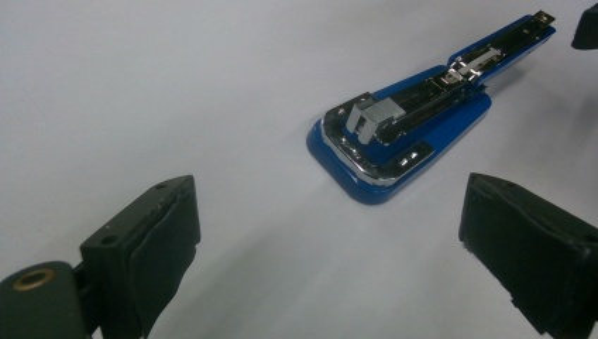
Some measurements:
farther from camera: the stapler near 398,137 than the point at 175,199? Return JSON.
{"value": true}
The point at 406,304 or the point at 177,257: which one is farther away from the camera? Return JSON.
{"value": "point at 406,304"}
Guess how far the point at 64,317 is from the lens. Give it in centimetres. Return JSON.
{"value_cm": 4.9}
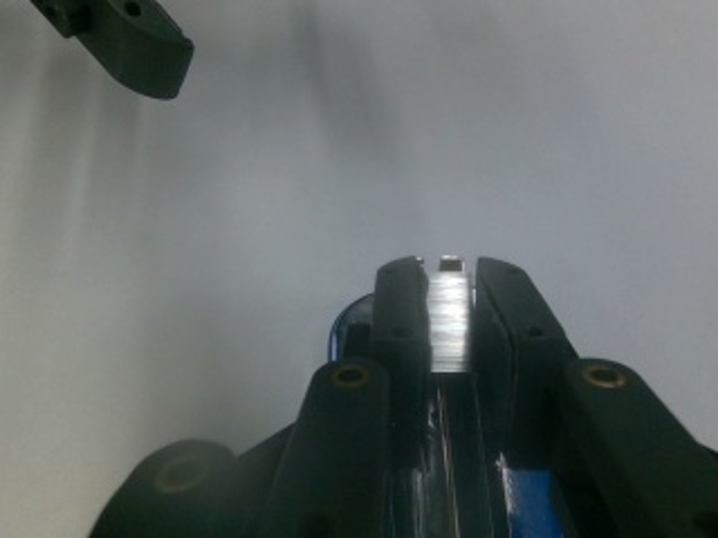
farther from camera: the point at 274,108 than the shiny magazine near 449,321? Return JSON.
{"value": true}
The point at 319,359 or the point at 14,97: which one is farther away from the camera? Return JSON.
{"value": "point at 14,97"}
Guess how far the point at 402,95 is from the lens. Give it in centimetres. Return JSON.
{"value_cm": 19.7}
